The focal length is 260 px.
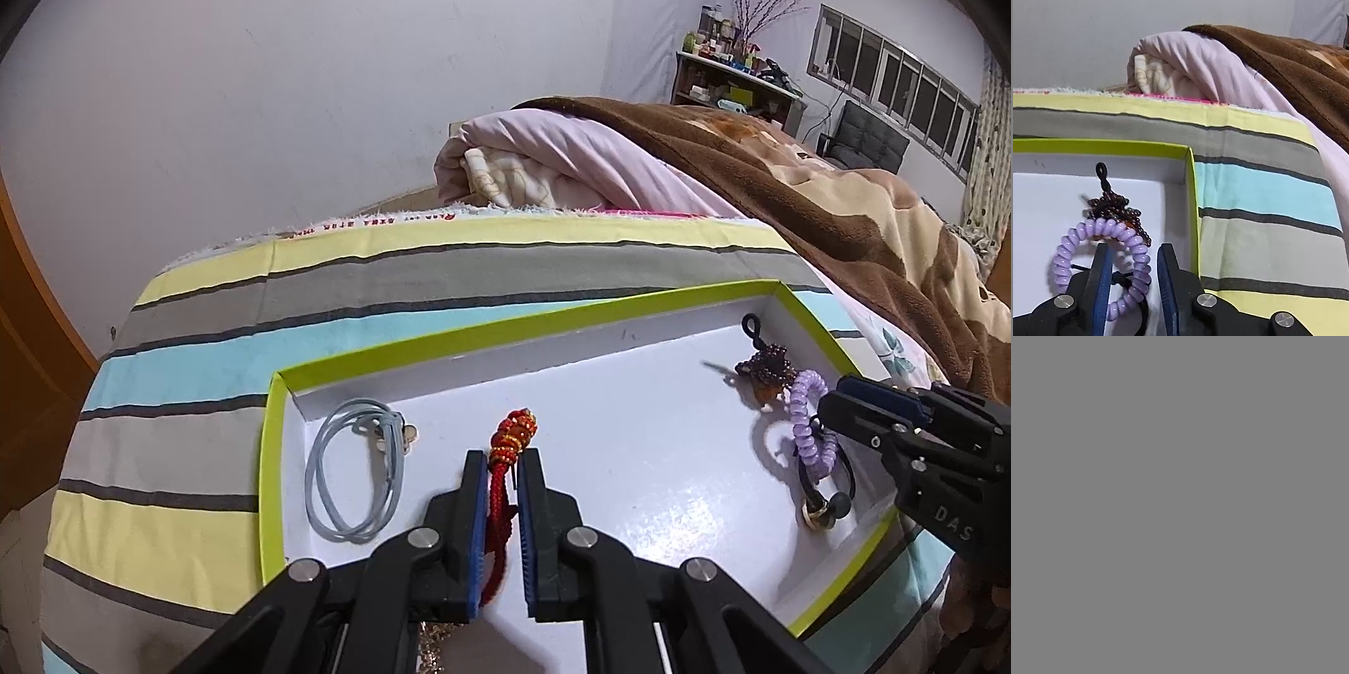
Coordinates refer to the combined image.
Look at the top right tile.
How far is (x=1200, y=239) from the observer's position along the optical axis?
16.0cm

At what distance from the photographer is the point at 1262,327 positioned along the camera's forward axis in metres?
0.07

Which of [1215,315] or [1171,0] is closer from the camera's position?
[1215,315]

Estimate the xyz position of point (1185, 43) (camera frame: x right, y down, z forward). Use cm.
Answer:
(1.8, -24.7, 47.2)

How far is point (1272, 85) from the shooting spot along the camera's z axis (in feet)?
1.29

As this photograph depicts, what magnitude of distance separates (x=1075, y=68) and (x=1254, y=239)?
1.21 meters

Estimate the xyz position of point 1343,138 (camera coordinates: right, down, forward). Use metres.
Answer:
(0.272, -0.053, 0.364)

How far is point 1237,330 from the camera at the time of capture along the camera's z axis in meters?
0.06

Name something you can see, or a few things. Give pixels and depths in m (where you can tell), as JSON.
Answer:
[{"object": "dark beaded charm", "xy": [1114, 206], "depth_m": 0.144}, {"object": "purple spiral hair tie", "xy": [1068, 254]}]

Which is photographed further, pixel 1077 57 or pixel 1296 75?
pixel 1077 57

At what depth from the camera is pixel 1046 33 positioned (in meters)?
0.93

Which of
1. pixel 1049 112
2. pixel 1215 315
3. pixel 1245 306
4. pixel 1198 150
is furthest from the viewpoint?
pixel 1049 112

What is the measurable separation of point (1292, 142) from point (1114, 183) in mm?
177

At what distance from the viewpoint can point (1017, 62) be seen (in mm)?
947

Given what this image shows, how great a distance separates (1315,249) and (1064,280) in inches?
6.34

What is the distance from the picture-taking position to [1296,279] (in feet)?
0.46

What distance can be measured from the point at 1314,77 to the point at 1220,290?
43.9 cm

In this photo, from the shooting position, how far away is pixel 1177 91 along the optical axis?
48.3 cm
